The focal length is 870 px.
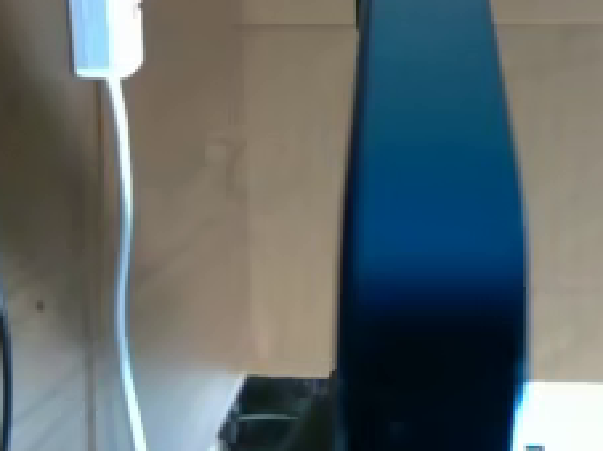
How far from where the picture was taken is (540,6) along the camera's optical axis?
0.88 m

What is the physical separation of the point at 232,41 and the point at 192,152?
0.18 m

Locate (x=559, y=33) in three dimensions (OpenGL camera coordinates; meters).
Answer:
(0.277, 0.206, -0.887)

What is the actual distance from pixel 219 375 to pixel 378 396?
2.810 ft

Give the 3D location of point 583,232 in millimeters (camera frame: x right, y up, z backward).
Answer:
(316, -8, -944)

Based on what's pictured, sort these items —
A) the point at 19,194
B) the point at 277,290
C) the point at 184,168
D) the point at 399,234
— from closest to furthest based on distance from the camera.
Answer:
the point at 399,234
the point at 19,194
the point at 184,168
the point at 277,290

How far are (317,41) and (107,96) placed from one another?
0.41m

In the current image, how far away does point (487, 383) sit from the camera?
2.29 inches

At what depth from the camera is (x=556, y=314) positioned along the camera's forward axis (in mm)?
977

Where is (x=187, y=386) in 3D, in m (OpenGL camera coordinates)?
(-0.097, -0.139, -0.792)

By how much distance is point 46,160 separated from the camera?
1.643ft

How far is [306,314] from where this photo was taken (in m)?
1.04

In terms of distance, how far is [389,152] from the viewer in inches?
2.54

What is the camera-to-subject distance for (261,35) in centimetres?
95.5

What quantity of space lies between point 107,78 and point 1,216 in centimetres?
13.7

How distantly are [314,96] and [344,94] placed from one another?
3.3 cm

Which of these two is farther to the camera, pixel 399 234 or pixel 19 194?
pixel 19 194

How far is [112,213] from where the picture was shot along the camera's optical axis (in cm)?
60.0

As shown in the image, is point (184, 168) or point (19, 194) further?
point (184, 168)

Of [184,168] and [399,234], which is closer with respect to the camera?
[399,234]

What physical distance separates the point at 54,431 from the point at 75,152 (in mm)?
162

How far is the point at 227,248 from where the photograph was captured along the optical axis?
3.030ft

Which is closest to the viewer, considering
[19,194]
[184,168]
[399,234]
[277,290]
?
[399,234]
